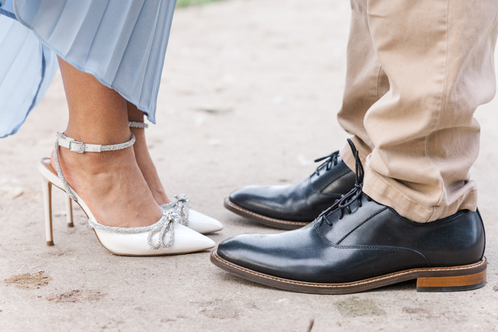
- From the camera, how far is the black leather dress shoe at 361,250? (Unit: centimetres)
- 75.2 cm
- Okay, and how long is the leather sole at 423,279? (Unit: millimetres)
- 292 mm
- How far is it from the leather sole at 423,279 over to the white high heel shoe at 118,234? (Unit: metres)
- 0.349 m
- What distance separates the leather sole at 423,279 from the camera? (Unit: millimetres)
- 753 mm
